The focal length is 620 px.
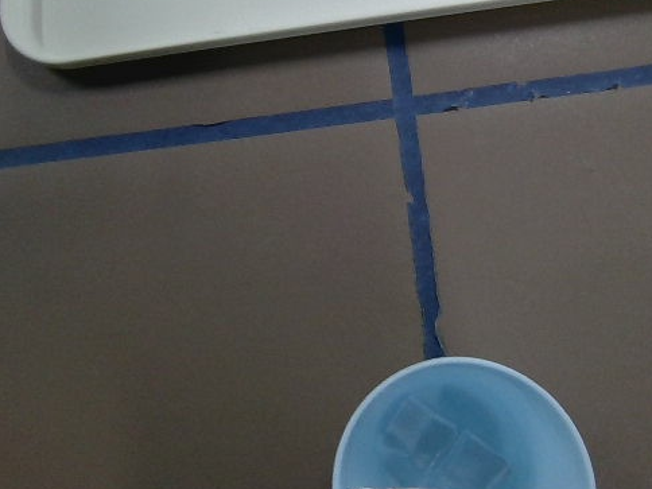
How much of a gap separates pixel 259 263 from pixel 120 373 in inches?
3.16

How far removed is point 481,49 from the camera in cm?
29.4

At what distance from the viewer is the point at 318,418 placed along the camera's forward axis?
0.275 meters

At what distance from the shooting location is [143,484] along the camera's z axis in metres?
0.279

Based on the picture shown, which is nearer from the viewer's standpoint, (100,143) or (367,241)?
(367,241)

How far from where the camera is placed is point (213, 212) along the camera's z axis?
296mm

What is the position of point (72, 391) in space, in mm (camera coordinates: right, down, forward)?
(-116, 67, 290)

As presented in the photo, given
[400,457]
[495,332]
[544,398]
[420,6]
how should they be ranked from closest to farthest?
[544,398]
[400,457]
[495,332]
[420,6]

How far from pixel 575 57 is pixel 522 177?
6.4cm

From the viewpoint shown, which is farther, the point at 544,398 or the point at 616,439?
the point at 616,439

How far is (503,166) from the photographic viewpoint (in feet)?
0.930

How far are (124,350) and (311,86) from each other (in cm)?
15.2

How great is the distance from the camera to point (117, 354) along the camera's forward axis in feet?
0.951

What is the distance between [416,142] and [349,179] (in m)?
0.036

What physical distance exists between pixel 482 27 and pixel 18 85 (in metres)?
0.234

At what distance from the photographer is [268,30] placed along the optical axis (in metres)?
0.299

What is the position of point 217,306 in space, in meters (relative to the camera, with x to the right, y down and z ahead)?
(-0.050, 0.028, 0.288)

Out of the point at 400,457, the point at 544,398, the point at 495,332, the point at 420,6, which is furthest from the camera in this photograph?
the point at 420,6

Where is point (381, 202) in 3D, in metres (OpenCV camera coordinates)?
(0.026, -0.019, 0.287)

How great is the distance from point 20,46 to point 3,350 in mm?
149

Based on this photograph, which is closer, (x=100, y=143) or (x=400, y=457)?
(x=400, y=457)

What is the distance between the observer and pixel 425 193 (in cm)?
28.5

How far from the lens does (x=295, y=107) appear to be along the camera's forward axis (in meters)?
0.300
